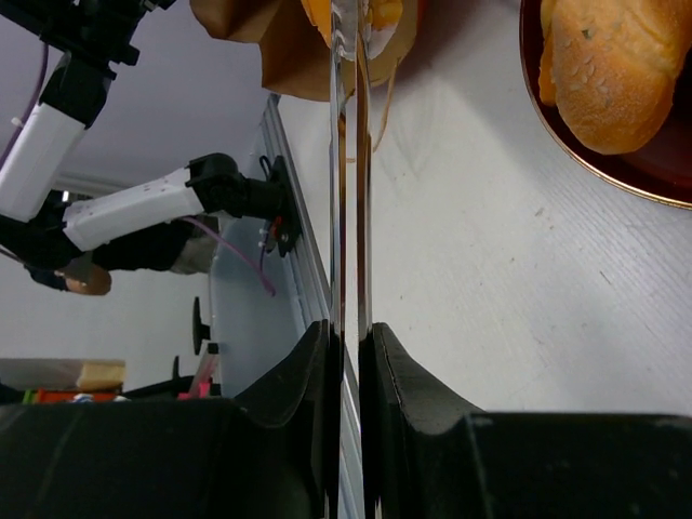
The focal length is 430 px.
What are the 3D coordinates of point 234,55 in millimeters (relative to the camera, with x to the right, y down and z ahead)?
(-227, -396, 794)

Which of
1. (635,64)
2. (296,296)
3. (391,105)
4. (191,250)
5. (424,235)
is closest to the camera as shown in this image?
(635,64)

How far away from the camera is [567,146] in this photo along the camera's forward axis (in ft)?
0.77

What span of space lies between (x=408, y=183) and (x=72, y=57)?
1.301 feet

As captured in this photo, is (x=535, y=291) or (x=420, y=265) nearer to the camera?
(x=535, y=291)

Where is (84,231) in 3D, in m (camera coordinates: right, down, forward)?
(-0.390, -0.050, 0.609)

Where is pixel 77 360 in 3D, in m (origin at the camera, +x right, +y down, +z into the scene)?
(-1.497, 0.509, 2.270)

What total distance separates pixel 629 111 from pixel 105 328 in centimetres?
278.8

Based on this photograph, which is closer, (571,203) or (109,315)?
(571,203)

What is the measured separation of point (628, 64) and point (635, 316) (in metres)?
0.12

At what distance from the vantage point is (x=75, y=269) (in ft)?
3.56

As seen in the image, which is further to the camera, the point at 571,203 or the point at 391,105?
the point at 391,105

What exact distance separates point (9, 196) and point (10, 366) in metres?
2.13

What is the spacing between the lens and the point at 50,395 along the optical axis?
2.20 metres

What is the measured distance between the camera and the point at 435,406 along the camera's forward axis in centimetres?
8.3

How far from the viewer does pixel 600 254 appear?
237mm

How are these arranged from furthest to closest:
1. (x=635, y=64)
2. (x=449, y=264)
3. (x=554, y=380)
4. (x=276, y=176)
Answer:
(x=276, y=176)
(x=449, y=264)
(x=554, y=380)
(x=635, y=64)

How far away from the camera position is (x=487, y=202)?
0.32 m

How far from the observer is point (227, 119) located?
2.896ft

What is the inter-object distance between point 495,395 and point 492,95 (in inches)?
8.76

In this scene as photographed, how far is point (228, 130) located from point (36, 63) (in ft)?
1.10

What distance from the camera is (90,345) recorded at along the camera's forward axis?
2.36 meters

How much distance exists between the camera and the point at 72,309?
7.951ft
